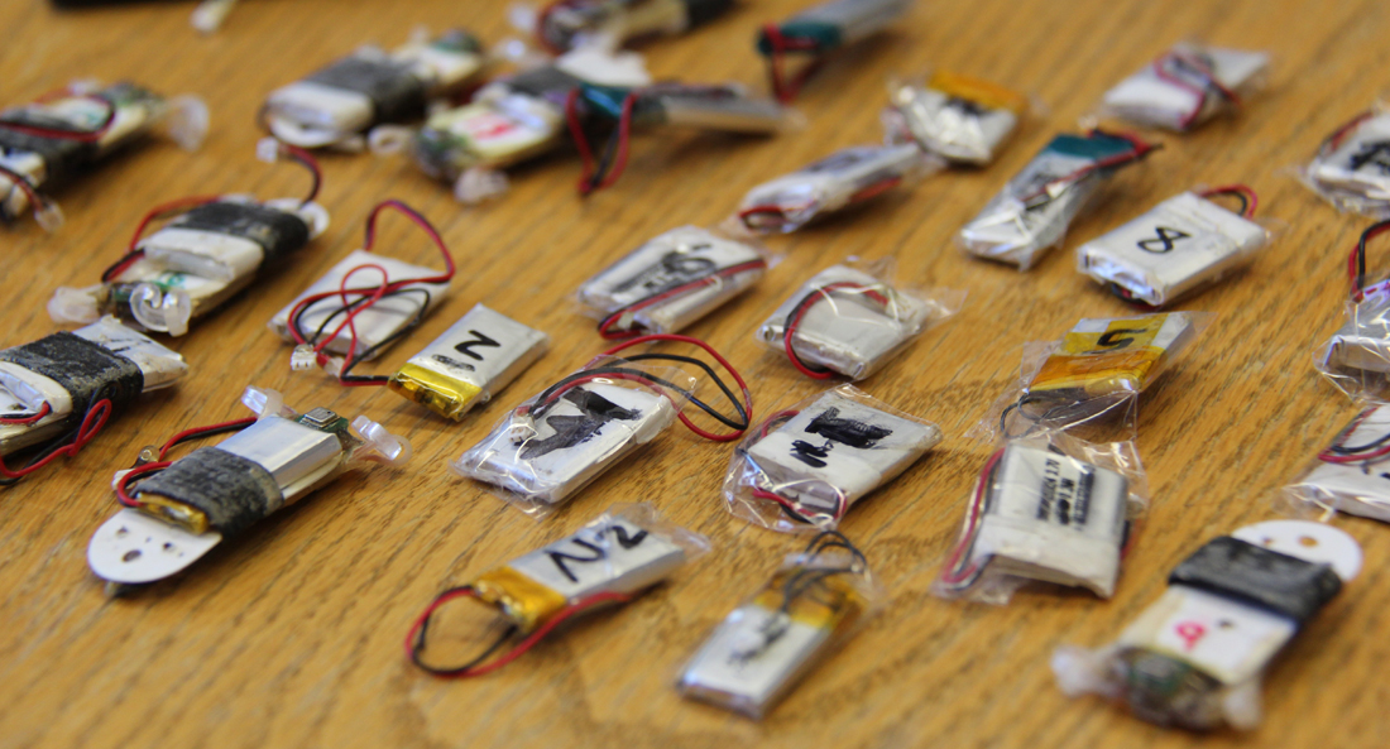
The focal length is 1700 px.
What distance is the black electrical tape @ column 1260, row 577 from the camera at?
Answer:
9 inches
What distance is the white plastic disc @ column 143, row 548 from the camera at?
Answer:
10 inches
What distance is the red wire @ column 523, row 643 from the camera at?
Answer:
9 inches
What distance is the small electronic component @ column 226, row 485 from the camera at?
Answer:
10 inches
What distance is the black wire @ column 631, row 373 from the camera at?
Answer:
11 inches
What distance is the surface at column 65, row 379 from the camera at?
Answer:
11 inches
